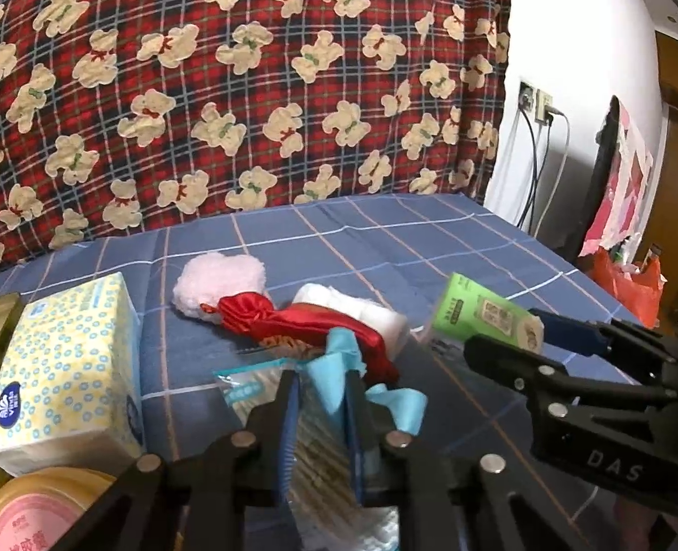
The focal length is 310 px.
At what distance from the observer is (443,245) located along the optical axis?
0.376 m

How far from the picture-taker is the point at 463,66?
454 mm

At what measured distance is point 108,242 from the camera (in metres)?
0.317

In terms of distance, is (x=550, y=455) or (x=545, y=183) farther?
(x=545, y=183)

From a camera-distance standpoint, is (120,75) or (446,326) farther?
(120,75)

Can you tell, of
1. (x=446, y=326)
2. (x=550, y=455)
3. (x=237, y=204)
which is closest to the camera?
(x=550, y=455)

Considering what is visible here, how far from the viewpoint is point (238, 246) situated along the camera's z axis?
1.086 ft

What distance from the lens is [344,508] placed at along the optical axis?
90 mm

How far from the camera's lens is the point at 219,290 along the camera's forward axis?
0.694 ft

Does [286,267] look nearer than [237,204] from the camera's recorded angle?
Yes

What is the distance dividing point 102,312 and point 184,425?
0.082 meters

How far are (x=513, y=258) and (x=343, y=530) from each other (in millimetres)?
380

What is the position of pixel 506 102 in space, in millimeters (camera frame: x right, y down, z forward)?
(384, -399, 545)

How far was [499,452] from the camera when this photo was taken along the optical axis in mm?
144

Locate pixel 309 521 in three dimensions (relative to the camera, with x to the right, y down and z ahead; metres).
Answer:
(-0.010, 0.093, 0.089)

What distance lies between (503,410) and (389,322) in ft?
0.329

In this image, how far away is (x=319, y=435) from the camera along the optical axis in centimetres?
10.4

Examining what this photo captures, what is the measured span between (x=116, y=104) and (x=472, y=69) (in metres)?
0.575

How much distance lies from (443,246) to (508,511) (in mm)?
352

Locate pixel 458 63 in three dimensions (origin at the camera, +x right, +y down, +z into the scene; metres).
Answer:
(0.226, -0.397, 0.442)

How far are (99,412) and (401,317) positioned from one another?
0.579 feet

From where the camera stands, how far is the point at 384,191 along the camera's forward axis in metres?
0.524

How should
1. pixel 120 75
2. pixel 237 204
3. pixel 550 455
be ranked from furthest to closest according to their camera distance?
pixel 237 204, pixel 120 75, pixel 550 455
